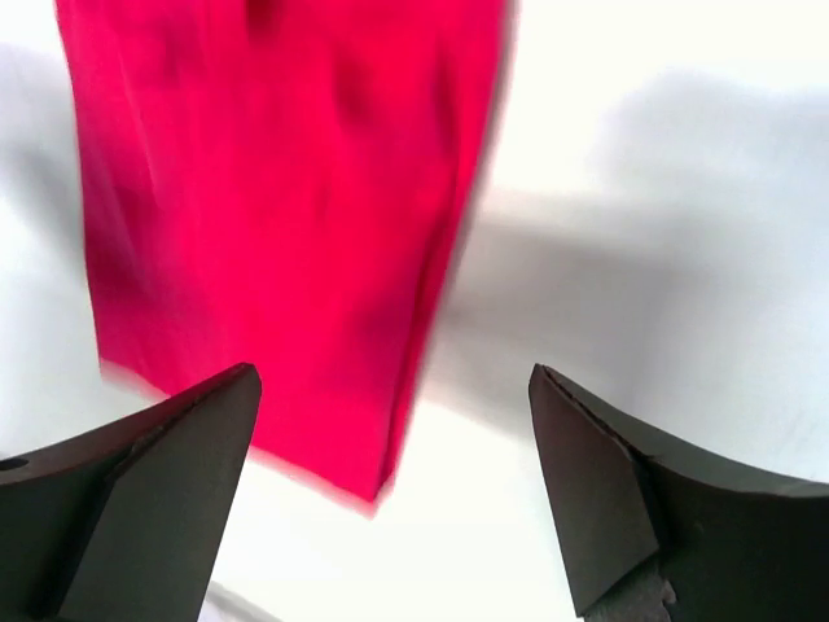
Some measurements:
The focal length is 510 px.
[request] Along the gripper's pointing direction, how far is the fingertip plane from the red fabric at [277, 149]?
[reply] approx. 0.107 m
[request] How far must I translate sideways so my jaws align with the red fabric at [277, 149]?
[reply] 0.052 m to the left
